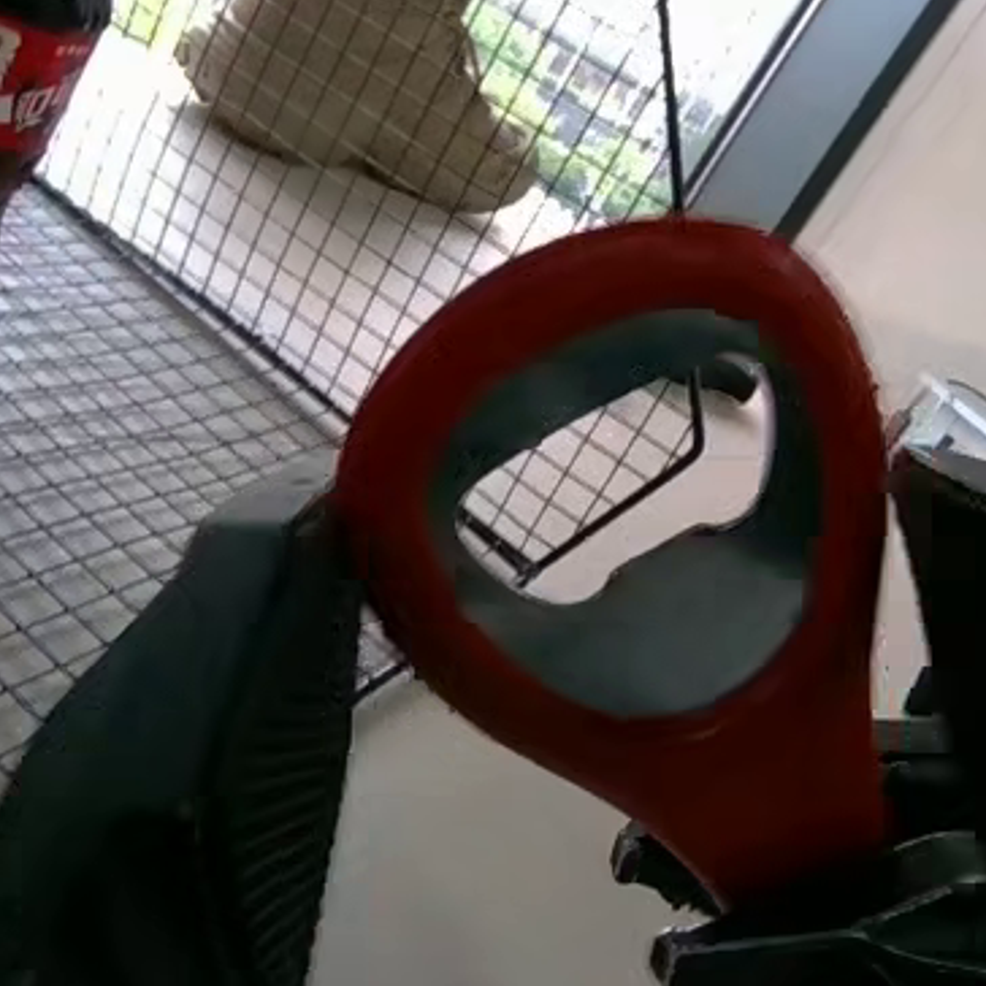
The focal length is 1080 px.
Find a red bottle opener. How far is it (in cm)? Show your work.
Pixel: (694, 692)
Opposite edges: (407, 653), (885, 493)
Size in pixels = √((885 - 407)² + (653 - 493)²) = 504 px
True size ≈ 4.2 cm
Depth = focal length · true size / size in pixels = 1080 · 4.2 / 504 = 9.0 cm
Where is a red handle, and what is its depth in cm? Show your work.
Pixel: (754, 784)
Opposite edges: (408, 652), (883, 493)
Size in pixels = √((883 - 408)² + (652 - 493)²) = 501 px
True size ≈ 4.1 cm
Depth = focal length · true size / size in pixels = 1080 · 4.1 / 501 = 8.8 cm
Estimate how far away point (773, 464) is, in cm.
9.7
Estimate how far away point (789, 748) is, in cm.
9.0
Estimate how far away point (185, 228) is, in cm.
44.6
